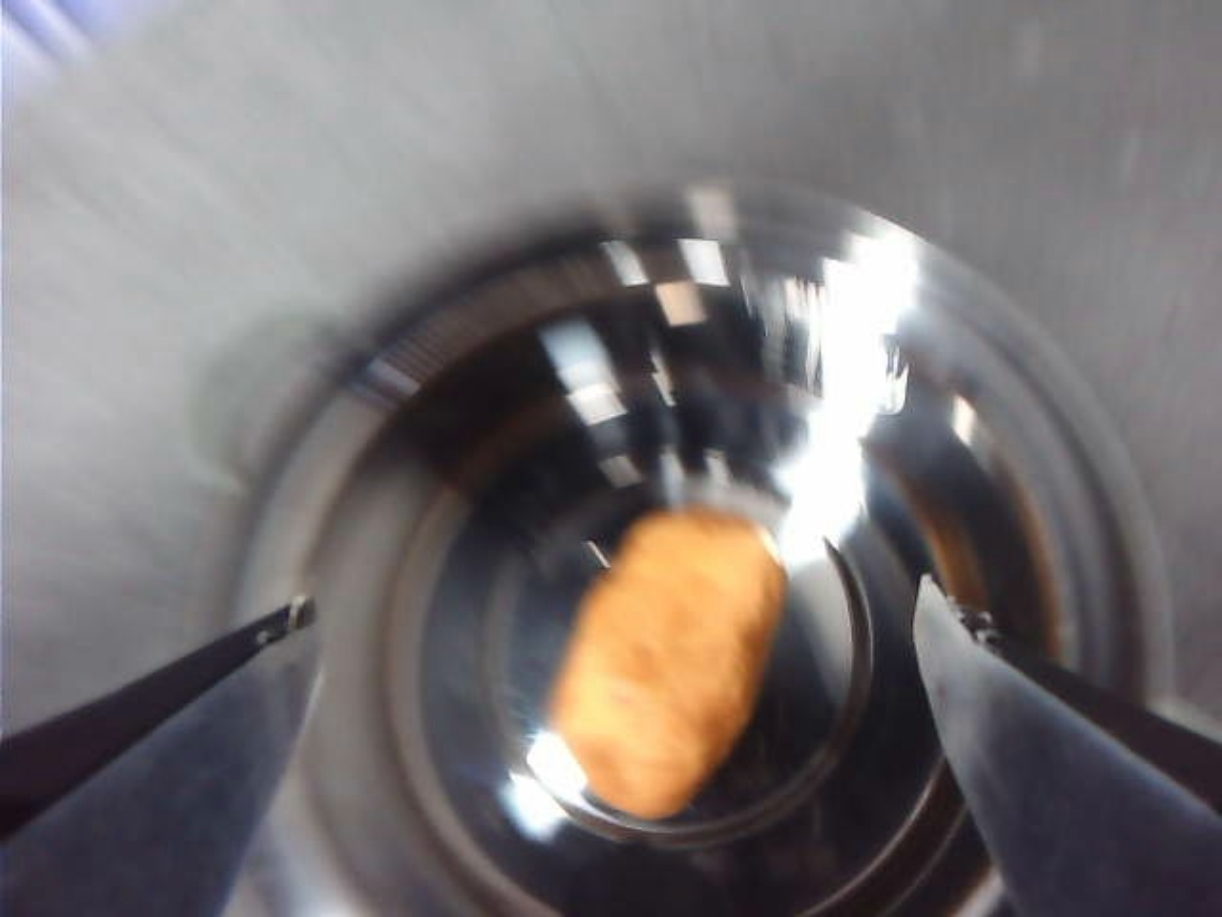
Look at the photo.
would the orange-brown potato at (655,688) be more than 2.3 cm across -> yes
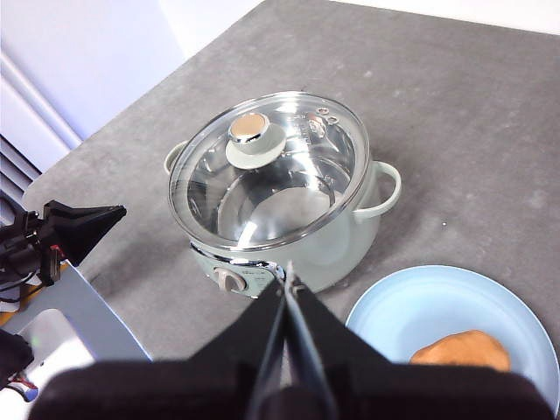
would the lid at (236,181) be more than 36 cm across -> no
